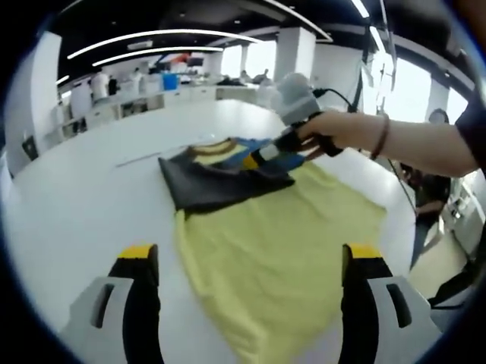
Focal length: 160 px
the garment at column 280, row 235 vs the point at column 241, row 74 closest ... The garment at column 280, row 235
the point at column 337, row 280 depth ... 5.9 inches
camera proximity the point at column 180, row 296 vs the point at column 240, row 167 ... The point at column 180, row 296
